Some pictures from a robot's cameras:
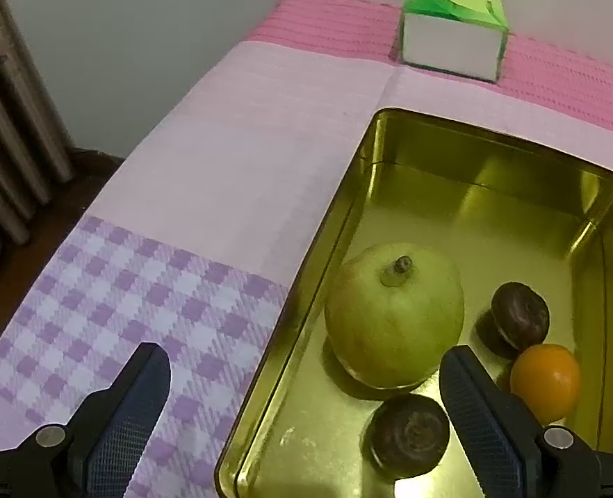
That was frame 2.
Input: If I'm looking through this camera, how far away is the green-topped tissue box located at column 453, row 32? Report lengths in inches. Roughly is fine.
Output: approx. 13 inches
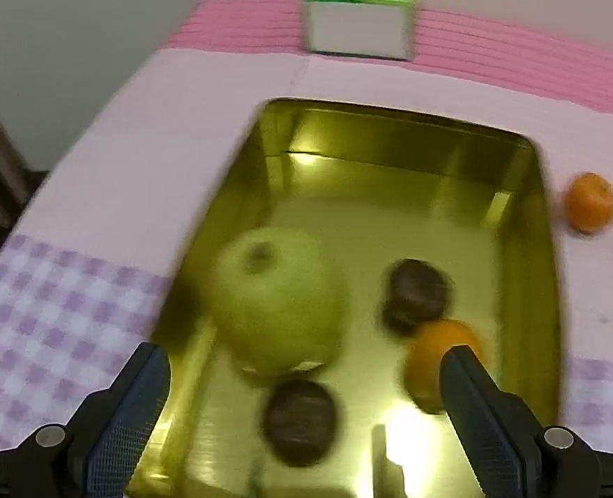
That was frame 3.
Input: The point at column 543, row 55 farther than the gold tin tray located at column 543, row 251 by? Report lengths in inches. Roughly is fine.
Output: approx. 7 inches
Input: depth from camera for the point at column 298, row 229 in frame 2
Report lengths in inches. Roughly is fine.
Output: approx. 10 inches
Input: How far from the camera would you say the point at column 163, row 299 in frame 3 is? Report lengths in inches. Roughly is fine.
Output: approx. 7 inches
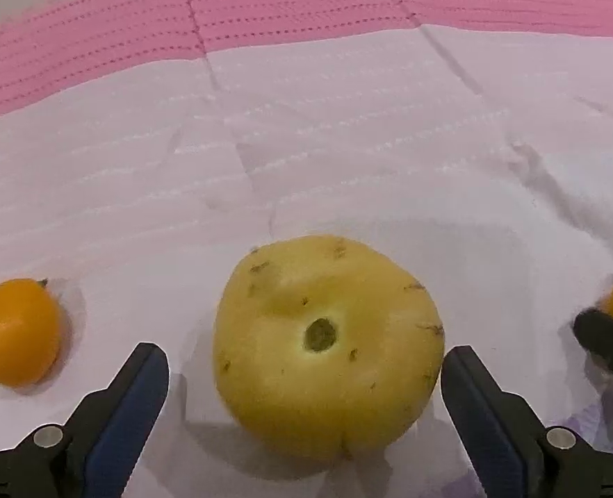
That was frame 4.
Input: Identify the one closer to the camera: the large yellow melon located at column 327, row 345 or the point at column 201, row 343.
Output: the large yellow melon located at column 327, row 345
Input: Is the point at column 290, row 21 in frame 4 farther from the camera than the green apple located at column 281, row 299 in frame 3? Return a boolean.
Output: true
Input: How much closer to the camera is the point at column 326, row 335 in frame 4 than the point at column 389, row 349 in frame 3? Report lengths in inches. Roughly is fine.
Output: 4 inches
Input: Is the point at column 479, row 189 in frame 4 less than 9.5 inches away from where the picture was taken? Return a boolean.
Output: true
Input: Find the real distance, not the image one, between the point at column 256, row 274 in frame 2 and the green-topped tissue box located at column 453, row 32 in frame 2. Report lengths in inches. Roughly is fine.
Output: approx. 11 inches
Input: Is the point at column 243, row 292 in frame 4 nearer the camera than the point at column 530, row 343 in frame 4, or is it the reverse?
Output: the point at column 243, row 292 in frame 4
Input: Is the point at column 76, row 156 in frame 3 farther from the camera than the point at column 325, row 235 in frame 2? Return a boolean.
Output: true
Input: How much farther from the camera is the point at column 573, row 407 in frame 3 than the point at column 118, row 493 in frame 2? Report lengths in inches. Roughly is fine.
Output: 4 inches
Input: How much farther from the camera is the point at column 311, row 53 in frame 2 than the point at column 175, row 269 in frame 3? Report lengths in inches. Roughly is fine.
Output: 8 inches
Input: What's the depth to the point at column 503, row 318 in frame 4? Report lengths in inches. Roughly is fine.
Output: approx. 6 inches
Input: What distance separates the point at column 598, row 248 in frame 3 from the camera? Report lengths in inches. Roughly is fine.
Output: approx. 9 inches
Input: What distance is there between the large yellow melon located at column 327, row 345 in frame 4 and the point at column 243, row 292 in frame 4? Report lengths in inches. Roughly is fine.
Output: approx. 1 inch
